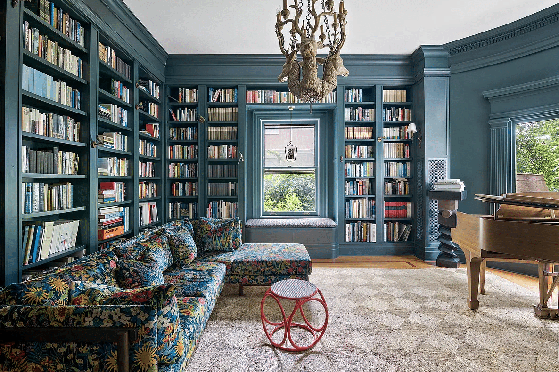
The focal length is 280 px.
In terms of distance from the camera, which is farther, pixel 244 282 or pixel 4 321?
pixel 244 282

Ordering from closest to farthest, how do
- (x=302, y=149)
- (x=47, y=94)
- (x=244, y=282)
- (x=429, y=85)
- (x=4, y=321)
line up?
1. (x=4, y=321)
2. (x=47, y=94)
3. (x=244, y=282)
4. (x=429, y=85)
5. (x=302, y=149)

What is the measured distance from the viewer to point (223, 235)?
10.6ft

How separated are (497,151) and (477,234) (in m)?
2.22

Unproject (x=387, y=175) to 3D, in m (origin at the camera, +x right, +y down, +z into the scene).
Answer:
(1.80, -0.17, 4.62)

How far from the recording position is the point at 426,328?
227 cm

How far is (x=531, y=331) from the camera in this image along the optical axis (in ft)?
7.32

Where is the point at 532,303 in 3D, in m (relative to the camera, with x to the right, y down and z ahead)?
(2.48, 1.16, 2.72)

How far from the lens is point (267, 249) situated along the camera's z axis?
10.7 feet

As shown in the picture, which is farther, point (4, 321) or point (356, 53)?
point (356, 53)

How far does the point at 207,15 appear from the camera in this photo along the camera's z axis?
335 cm

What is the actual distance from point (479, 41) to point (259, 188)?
4.00 m

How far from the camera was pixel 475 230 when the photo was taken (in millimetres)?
2513

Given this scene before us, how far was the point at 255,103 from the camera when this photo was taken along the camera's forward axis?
14.9 feet

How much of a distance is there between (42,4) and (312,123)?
377 centimetres

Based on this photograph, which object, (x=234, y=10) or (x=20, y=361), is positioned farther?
(x=234, y=10)

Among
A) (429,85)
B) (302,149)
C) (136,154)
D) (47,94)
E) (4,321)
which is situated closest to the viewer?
(4,321)

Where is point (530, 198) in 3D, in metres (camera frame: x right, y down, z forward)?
(1.91, 0.09, 2.11)

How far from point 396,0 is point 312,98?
2.01 m

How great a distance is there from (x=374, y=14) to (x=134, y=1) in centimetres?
277

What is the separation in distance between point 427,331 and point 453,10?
3.54 meters

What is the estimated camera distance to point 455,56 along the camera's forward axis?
4.24m

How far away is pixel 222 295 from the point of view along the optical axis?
295 cm
